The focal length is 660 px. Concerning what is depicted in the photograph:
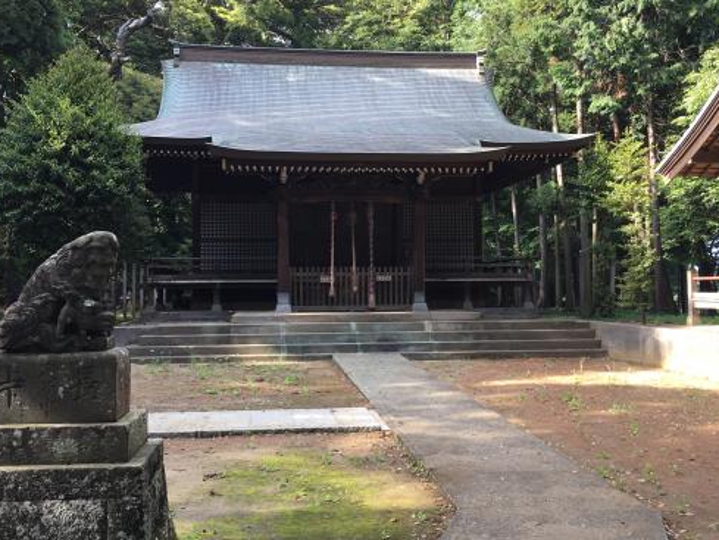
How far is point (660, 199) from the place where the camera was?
20707mm

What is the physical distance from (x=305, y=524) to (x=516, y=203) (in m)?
23.4

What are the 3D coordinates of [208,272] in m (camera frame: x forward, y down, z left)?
(16.30, 0.07, 3.72)

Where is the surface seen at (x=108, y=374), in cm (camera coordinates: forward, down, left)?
(312, 49, 118)

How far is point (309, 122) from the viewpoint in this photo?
17.5m

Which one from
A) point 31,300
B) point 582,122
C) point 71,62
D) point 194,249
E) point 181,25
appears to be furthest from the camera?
point 181,25

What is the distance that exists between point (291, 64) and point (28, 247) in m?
10.5

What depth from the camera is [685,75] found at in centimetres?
1865

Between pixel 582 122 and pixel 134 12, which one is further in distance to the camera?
pixel 134 12

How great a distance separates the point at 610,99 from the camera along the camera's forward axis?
18931 mm

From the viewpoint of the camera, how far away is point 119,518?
9.57 ft

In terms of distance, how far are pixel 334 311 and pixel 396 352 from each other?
241cm

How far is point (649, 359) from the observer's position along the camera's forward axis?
37.1ft

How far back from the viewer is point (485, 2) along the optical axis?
80.1ft

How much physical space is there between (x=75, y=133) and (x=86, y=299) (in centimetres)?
1106

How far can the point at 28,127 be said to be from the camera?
1300cm

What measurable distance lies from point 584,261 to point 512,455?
14113 mm

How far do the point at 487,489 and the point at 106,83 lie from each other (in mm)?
12789

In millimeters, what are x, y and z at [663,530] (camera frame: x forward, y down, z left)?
(3692, 1432, -1675)

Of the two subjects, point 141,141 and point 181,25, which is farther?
point 181,25

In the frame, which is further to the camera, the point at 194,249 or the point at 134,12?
the point at 134,12

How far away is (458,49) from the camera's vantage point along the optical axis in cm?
2736

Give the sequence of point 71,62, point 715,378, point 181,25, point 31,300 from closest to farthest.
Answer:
point 31,300 < point 715,378 < point 71,62 < point 181,25
